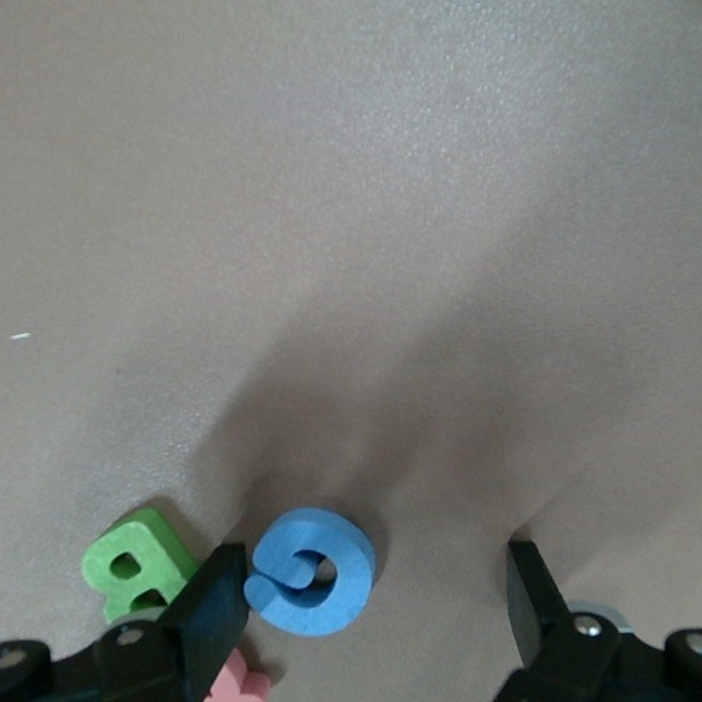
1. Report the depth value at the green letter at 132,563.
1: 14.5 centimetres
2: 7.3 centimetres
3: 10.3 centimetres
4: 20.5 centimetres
1
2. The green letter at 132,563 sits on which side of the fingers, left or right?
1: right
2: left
2
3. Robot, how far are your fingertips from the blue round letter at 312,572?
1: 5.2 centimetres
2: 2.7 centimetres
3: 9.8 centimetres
2
